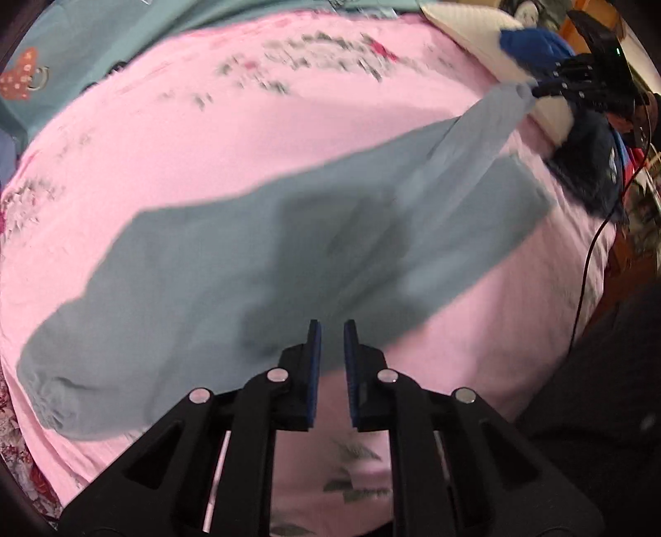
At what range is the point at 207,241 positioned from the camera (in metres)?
0.170

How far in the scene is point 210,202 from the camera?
0.593 feet

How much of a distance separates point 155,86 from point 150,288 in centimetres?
30.5

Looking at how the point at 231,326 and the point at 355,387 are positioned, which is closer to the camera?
the point at 355,387

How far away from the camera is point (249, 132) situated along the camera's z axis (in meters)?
0.209

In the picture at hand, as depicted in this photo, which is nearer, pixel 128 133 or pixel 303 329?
pixel 303 329

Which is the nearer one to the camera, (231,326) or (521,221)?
(231,326)

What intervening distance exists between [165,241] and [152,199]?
51 millimetres

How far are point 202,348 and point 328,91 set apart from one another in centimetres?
27.7

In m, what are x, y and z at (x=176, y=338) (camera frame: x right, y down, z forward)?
(-0.104, 0.050, 0.147)

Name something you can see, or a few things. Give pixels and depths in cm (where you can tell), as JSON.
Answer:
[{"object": "pink floral bedsheet", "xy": [207, 136], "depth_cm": 20.6}, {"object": "grey-green pants", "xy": [289, 248]}]

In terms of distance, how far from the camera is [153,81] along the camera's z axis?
23.7 cm

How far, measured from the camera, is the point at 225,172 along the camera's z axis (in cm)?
19.2

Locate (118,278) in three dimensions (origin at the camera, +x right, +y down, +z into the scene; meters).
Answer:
(-0.166, 0.011, 0.151)

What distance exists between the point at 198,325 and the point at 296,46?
0.374 m

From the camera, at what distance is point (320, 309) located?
0.166 meters

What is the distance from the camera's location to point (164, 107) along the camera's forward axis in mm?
218

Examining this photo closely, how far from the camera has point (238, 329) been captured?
0.154m
